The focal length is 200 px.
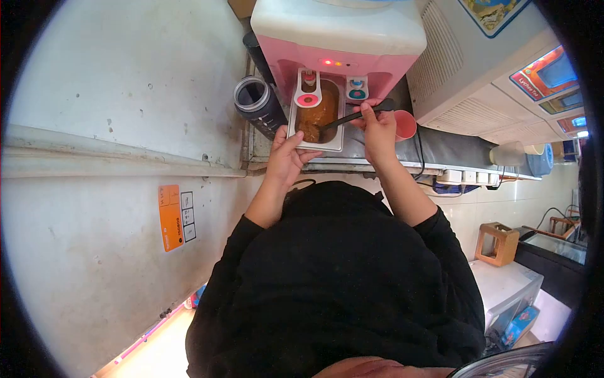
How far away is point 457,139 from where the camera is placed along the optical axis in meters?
0.457

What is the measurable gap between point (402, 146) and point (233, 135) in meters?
0.508

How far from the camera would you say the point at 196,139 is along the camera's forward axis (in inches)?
14.55

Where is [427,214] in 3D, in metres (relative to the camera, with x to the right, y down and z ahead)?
(0.239, 0.050, 0.300)

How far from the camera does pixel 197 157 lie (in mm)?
378

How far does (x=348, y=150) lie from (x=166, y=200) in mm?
469

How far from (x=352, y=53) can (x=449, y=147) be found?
49.6cm

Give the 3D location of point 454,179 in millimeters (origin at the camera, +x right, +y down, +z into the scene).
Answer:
(531, -28, 501)

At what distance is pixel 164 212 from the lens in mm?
278

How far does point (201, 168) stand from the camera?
12.50 inches

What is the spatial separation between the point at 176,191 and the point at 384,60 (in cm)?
42.1

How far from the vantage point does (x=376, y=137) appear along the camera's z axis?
29.4cm

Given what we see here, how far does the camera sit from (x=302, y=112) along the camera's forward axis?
0.419 metres

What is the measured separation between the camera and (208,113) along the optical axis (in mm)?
402

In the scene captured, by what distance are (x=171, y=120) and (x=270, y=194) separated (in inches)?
9.45

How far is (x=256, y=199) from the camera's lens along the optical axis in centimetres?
38.6

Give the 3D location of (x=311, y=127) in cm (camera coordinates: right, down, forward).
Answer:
(2.9, -12.5, 39.5)

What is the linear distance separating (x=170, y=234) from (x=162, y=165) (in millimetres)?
135
